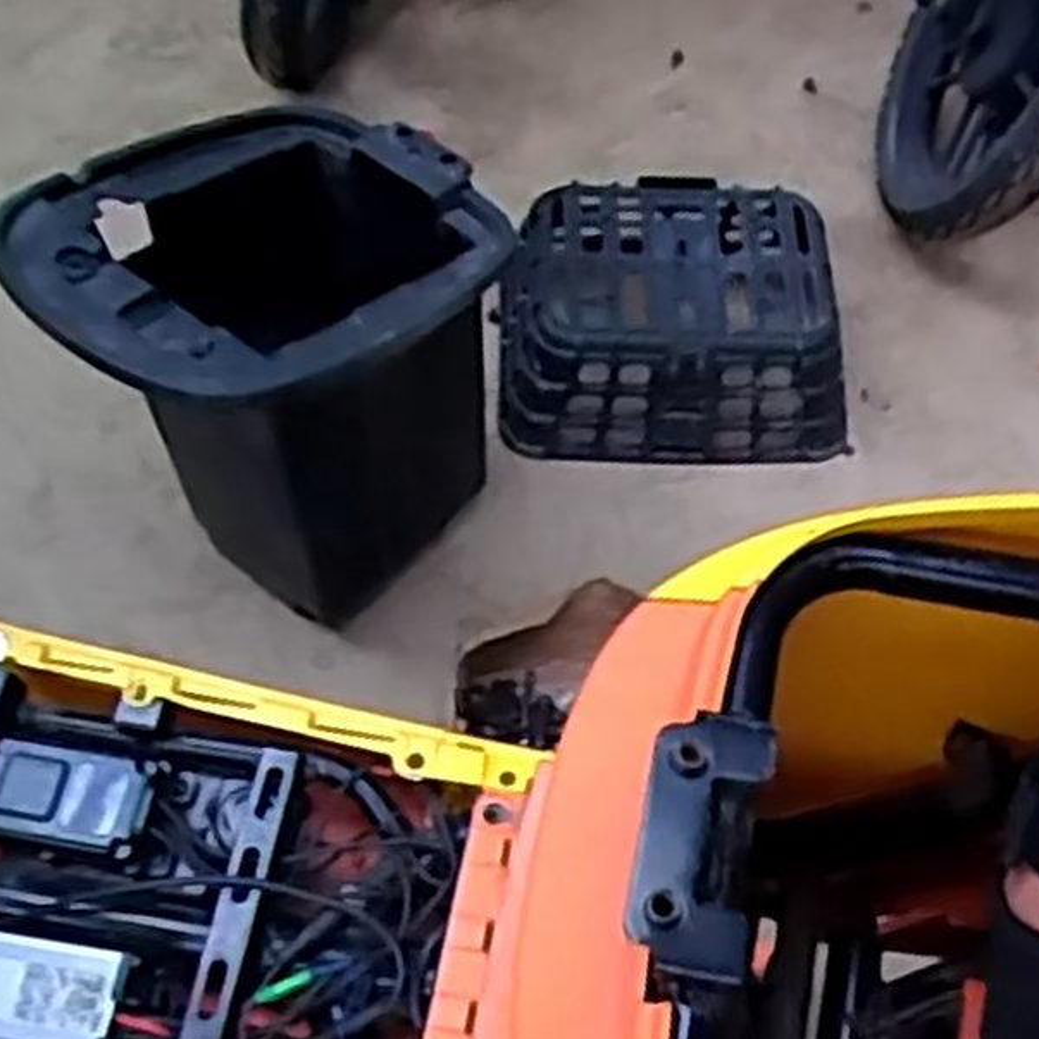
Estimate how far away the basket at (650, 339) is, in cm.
123.1
